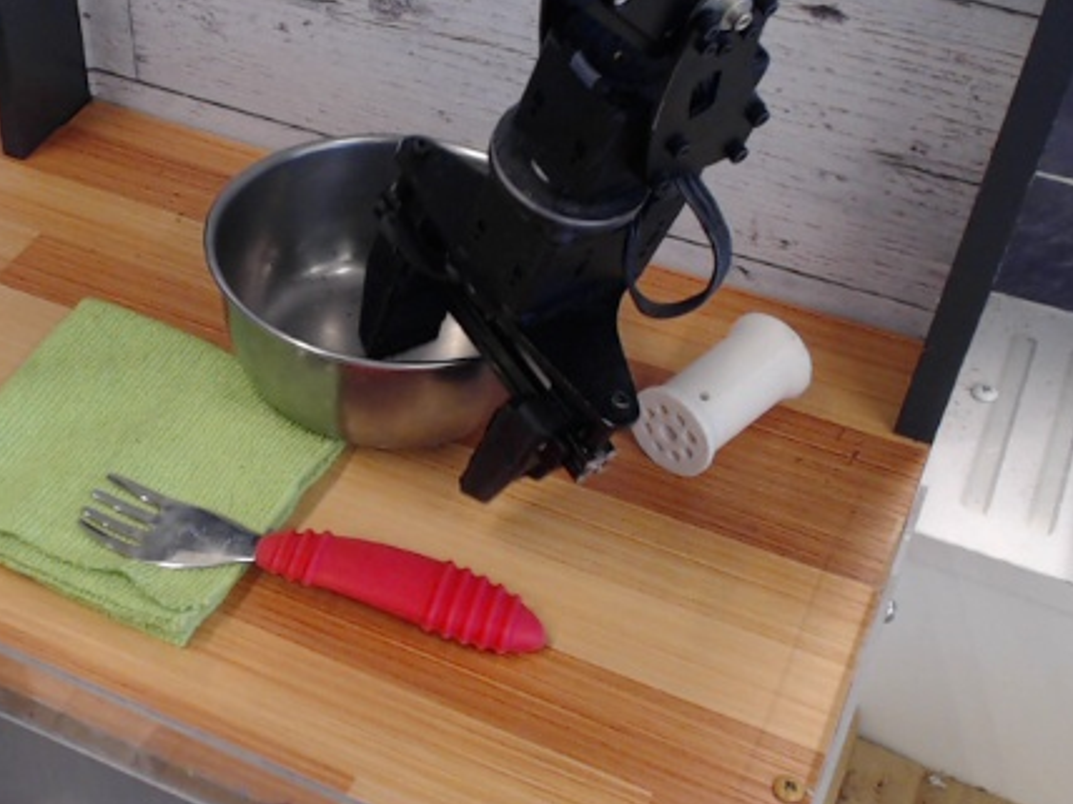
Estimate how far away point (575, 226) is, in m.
0.355
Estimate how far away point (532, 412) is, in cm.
39.5
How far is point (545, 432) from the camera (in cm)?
39.2
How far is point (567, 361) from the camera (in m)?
0.388
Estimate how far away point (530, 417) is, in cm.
39.4
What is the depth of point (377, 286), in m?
0.433
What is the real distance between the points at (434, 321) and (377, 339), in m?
0.022
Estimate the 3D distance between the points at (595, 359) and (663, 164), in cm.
6.5
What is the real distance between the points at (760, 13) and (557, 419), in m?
0.123
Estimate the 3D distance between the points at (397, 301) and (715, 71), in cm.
13.8
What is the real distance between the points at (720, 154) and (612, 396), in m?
0.067
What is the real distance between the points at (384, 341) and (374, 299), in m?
0.018
